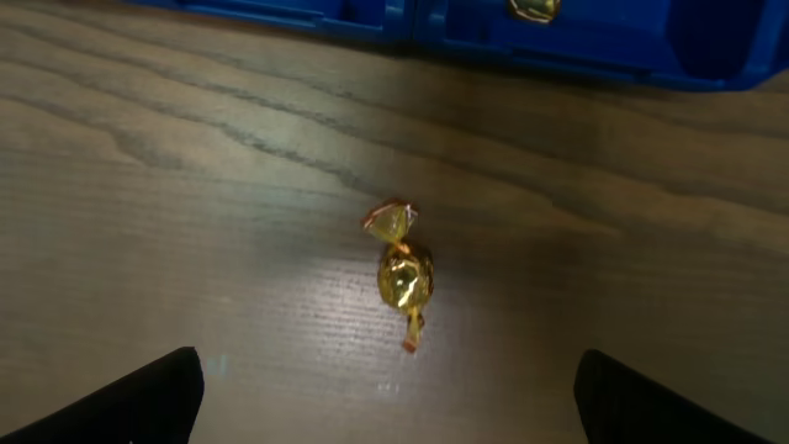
**For pointing straight at the tray at (x=615, y=56), is the needed shift up or down in the camera frame?**
In image space, the end effector points at the tray at (x=615, y=56) after moving up.

**How far must the arm move sideways so the gripper is aligned with the tray at (x=615, y=56)?**
The lateral shift required before the jaws line up with the tray at (x=615, y=56) is 0.069 m to the right.

**depth from camera for the tray at (x=615, y=56)**
The distance from the camera to the tray at (x=615, y=56) comes out to 0.126 m.

